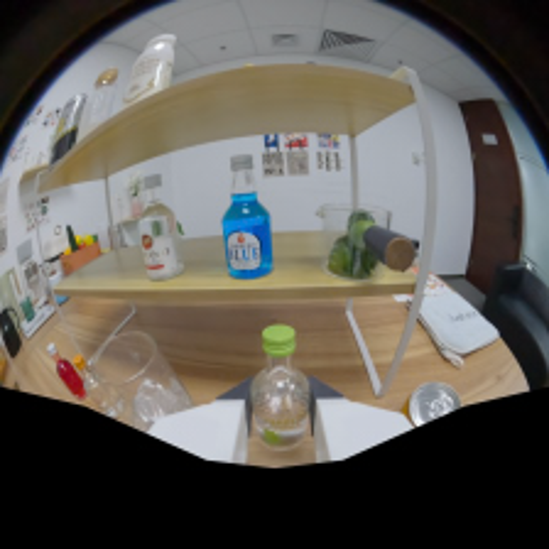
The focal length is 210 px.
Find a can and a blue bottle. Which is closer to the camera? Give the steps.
Can: pixel (427, 403), depth: about 10.4 cm
Blue bottle: pixel (246, 226), depth: about 15.5 cm
Comparison: 10.4 < 15.5
Closer to the camera: can
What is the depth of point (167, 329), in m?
0.37
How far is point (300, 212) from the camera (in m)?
1.90
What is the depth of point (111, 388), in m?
0.09
